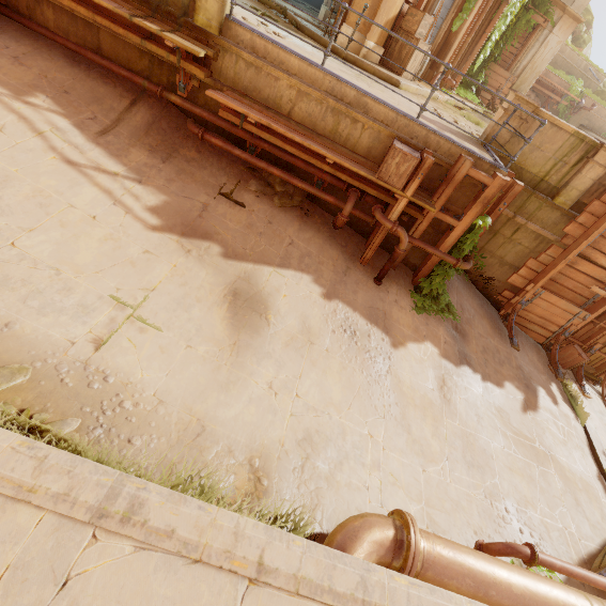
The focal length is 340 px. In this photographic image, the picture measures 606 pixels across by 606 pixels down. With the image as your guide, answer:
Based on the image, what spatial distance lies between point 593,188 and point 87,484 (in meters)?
11.1

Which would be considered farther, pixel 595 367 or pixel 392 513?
pixel 595 367

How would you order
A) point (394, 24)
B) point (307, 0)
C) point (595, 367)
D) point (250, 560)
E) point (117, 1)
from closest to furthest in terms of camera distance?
point (250, 560), point (117, 1), point (394, 24), point (595, 367), point (307, 0)

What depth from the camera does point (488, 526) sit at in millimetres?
5409

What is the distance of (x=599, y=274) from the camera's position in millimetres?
9104

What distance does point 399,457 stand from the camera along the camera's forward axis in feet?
17.9

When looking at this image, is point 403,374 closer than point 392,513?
No

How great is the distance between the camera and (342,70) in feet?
24.0

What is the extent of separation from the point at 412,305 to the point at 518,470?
385 cm

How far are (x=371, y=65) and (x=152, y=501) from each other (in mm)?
10101

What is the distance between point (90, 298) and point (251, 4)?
8900mm

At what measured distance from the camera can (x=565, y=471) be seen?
7.04 meters

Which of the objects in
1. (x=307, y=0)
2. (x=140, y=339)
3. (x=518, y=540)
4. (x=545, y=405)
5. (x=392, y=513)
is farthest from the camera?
(x=307, y=0)

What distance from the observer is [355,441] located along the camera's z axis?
17.2 feet

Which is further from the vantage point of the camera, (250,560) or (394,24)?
(394,24)

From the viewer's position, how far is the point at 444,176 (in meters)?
6.82

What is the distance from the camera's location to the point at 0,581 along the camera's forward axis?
2050 millimetres

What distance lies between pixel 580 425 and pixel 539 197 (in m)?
5.99

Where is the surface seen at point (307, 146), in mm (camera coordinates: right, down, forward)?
(89, -2911, 6339)

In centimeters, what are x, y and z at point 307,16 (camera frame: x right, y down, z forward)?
(16, -939, 1110)

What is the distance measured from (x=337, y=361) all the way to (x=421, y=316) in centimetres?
293

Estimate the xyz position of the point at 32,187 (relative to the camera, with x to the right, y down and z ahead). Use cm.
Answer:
(-384, -165, 502)

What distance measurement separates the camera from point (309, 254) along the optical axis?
23.5 ft
